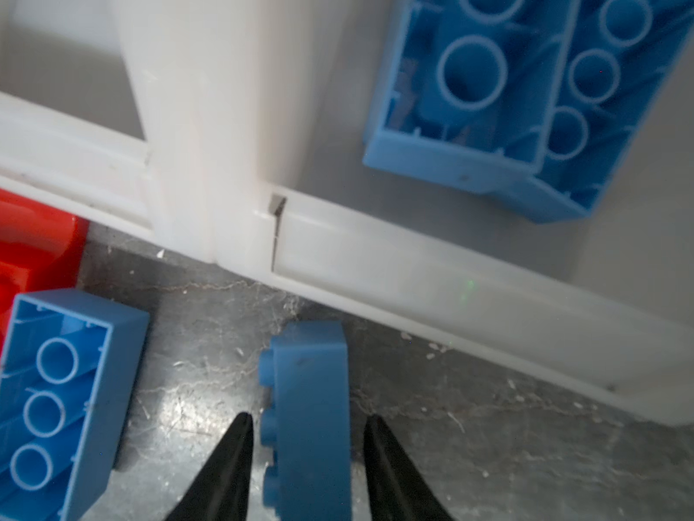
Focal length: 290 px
depth of point x=139, y=391: 10 cm.
depth of point x=524, y=78: 7 cm.
point x=587, y=307 camera distance: 7 cm.
point x=569, y=453 or point x=318, y=415 nearer camera: Point x=318, y=415.
